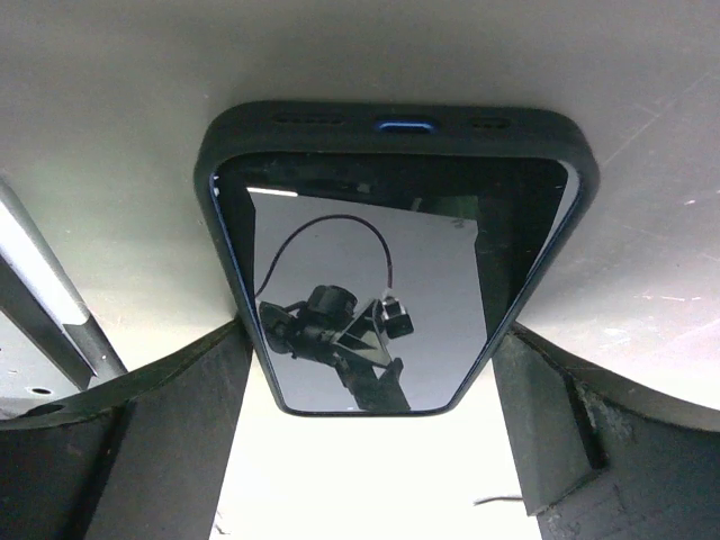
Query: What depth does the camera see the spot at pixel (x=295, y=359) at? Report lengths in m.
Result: 0.138
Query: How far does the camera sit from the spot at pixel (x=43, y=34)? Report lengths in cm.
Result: 6.9
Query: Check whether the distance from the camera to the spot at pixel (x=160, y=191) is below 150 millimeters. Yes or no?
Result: Yes
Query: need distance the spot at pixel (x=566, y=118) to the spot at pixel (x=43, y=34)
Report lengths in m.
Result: 0.090
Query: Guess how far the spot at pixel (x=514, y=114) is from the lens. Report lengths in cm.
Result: 7.9
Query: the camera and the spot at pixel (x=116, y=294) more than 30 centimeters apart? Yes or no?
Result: No
